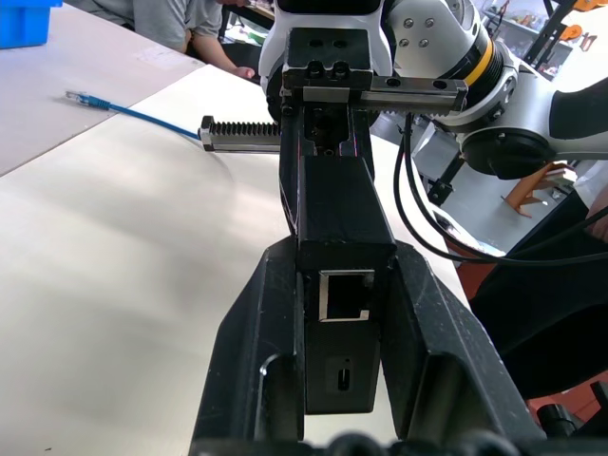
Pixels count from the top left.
Need the closer of the surface at 172,164 and the surface at 366,362 to the camera.
1. the surface at 366,362
2. the surface at 172,164
Answer:
1
Estimate the distance from the camera to the surface at 108,128.
1. 0.367m
2. 0.100m
3. 0.155m
4. 0.238m
Answer:
1
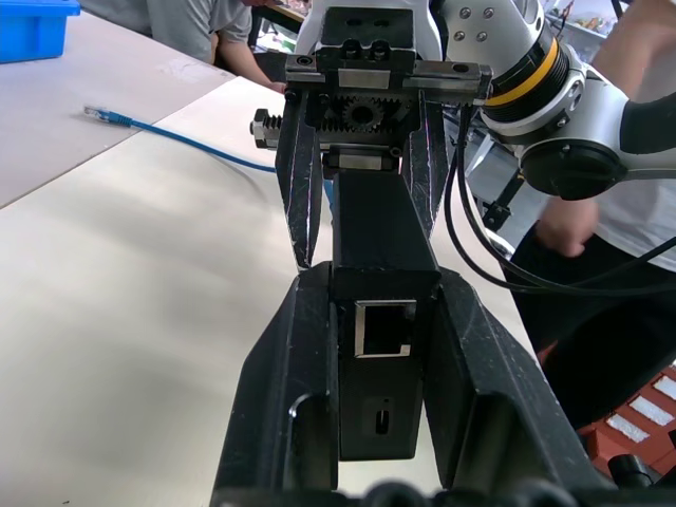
Need the closer of the surface at 563,127 and the surface at 335,322 to the camera.
1. the surface at 563,127
2. the surface at 335,322
Answer:
2
Estimate the distance from the camera to the surface at 501,102.
1. 1.828m
2. 0.952m
3. 0.258m
4. 0.496m
Answer:
3
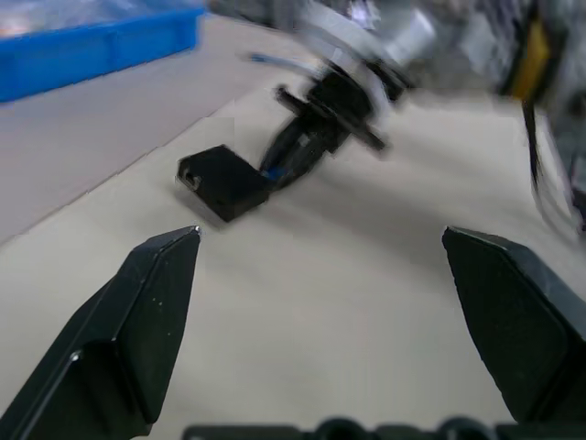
Need the closer of the surface at 222,192 and the surface at 169,62 to the camera.
1. the surface at 169,62
2. the surface at 222,192
Answer:
2
Estimate the distance from the camera to the surface at 567,21.
1. 0.122m
2. 0.226m
Answer:
2
